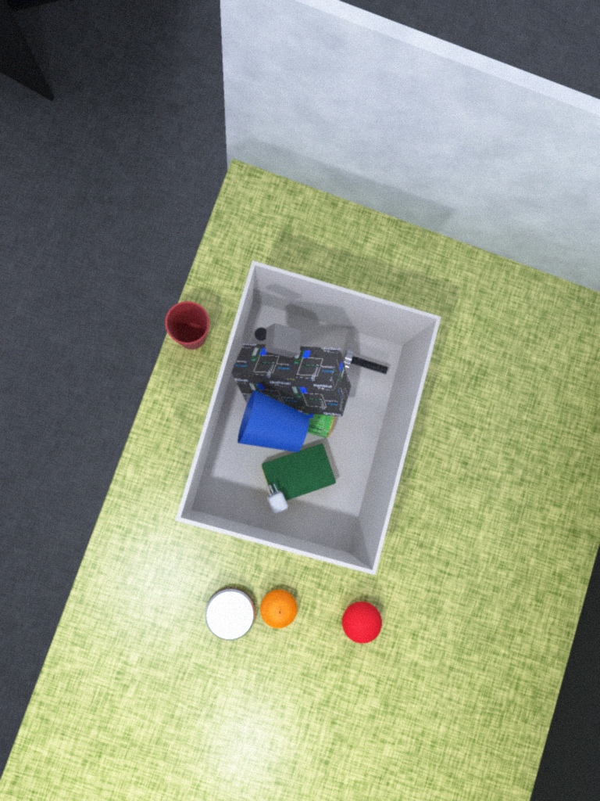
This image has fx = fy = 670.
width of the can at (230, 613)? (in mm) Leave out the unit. 84
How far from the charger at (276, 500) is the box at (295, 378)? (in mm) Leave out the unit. 216
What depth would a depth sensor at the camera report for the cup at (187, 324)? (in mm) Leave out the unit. 1211
